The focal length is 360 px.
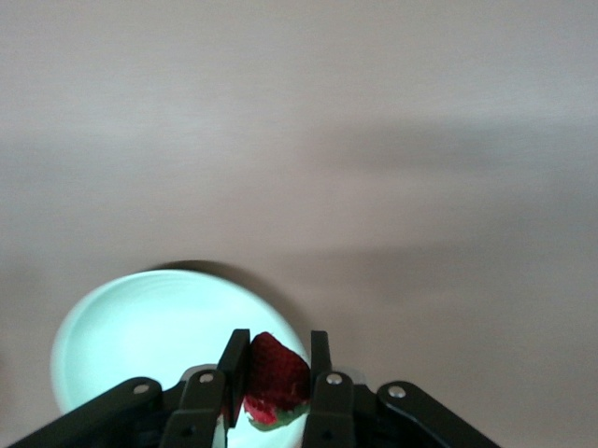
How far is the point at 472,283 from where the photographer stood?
0.281 m

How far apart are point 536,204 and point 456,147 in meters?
0.075

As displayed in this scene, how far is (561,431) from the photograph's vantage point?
12.26 inches

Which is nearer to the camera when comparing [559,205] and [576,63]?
[576,63]

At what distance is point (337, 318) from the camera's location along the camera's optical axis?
0.957 ft

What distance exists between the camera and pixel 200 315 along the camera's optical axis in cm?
28.9

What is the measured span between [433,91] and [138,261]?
25.3cm

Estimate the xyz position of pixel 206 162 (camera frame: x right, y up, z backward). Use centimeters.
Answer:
(-6.9, 4.8, -26.4)

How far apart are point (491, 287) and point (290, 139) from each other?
0.193 m

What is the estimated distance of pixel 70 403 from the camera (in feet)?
0.961

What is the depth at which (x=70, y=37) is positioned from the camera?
0.808 ft

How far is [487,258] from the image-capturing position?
0.905 ft

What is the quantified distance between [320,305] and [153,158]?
170 mm

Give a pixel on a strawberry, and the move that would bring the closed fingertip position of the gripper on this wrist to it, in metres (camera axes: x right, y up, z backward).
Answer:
[274, 377], offset (-0.001, 0.004, 0.023)

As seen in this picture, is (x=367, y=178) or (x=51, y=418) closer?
(x=367, y=178)

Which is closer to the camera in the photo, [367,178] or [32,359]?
[367,178]

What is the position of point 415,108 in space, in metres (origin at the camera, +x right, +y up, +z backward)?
(0.079, 0.083, -0.251)

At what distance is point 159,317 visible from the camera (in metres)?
0.291
